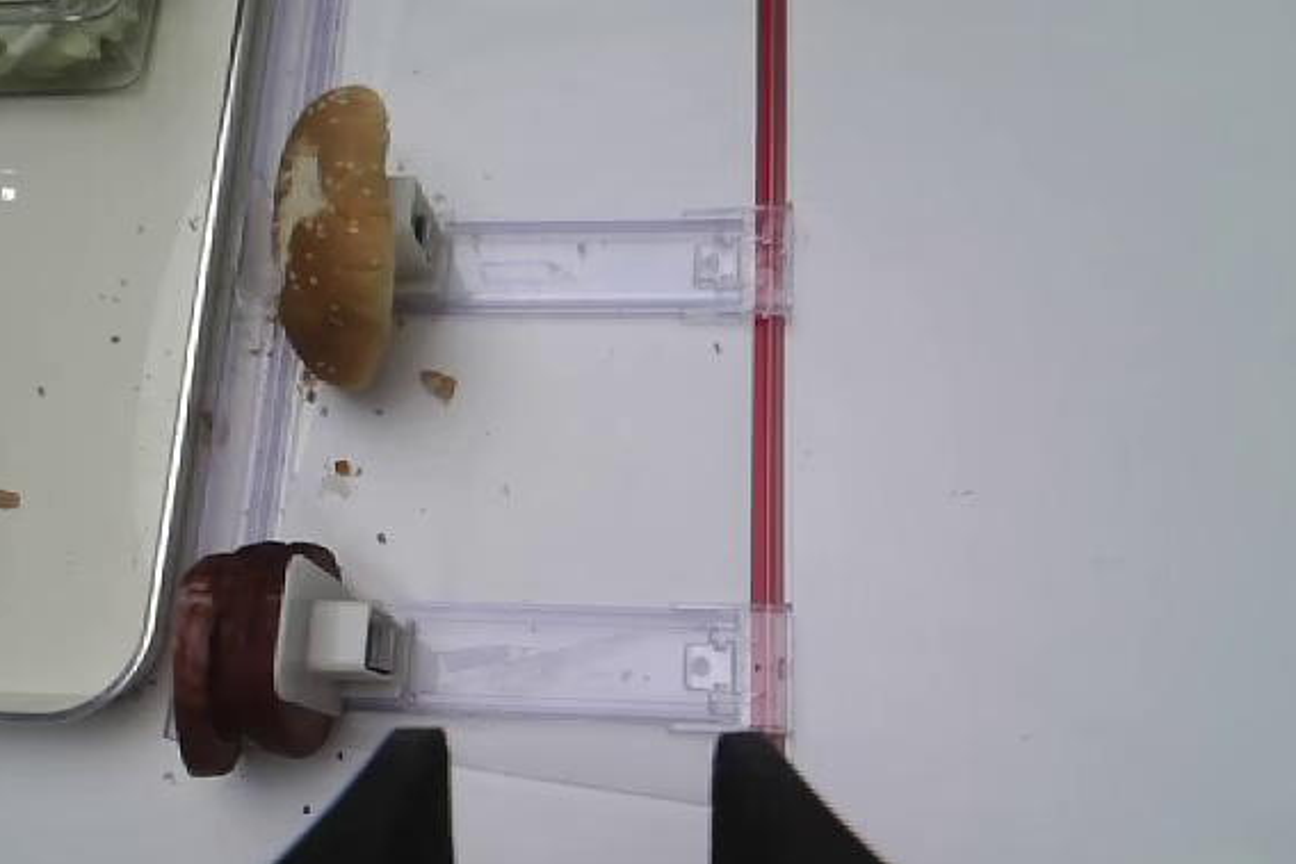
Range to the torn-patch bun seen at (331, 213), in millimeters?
Close to 309 millimeters.
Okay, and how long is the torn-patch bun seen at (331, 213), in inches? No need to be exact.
around 3 inches
